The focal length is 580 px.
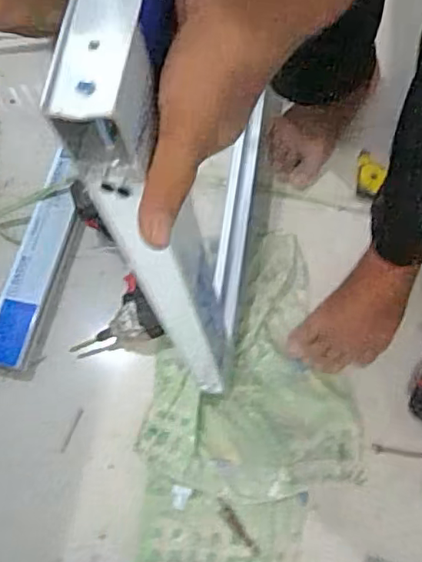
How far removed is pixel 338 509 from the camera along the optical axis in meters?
0.71

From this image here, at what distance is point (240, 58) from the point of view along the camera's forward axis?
0.27m

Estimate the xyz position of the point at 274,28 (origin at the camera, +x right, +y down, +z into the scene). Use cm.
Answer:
(2.9, -11.6, 26.8)

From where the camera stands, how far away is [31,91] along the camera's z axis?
104.4cm

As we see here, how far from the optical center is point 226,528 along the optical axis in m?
0.71

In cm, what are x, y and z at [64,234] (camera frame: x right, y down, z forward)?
(-21.9, -7.0, 87.7)

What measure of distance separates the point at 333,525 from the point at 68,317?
0.46 meters

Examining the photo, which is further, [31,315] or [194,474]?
[31,315]

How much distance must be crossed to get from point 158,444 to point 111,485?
0.08 meters

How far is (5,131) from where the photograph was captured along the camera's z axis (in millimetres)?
1008

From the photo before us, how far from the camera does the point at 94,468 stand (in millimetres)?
765

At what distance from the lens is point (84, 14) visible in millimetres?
273

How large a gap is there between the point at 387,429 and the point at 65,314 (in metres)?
0.48

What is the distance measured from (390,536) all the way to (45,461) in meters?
0.45

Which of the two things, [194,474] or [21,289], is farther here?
[21,289]

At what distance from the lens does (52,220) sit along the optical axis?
0.88 metres

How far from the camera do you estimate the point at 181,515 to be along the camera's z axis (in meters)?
0.72

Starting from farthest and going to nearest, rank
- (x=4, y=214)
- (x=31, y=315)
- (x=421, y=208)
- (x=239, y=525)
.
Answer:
(x=4, y=214) > (x=31, y=315) > (x=239, y=525) > (x=421, y=208)

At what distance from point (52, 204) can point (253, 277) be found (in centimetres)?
32.1

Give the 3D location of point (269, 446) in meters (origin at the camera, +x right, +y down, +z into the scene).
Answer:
(0.076, 0.215, 0.750)

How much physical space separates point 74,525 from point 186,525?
0.14 metres

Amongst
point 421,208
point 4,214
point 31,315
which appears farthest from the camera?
point 4,214

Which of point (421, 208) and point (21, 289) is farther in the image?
point (21, 289)
